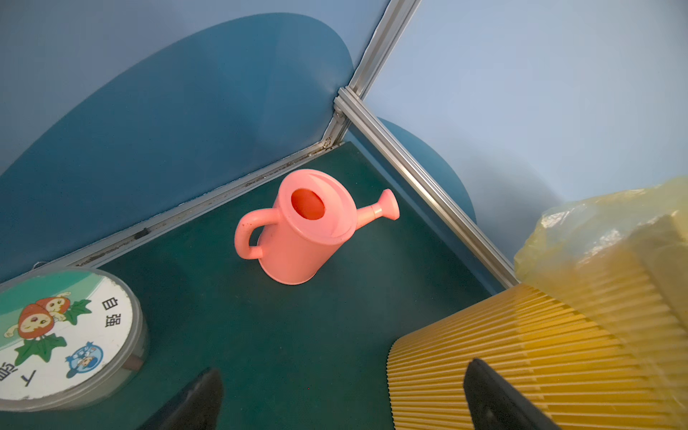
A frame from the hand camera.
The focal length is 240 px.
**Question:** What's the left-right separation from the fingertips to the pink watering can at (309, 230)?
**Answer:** Left 27 mm.

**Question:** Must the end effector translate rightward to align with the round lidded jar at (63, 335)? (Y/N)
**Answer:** N.

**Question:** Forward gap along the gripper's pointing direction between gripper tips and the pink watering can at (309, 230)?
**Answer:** 165 mm.

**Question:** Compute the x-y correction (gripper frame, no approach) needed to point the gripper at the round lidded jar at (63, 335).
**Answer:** Left 177 mm and down 35 mm.

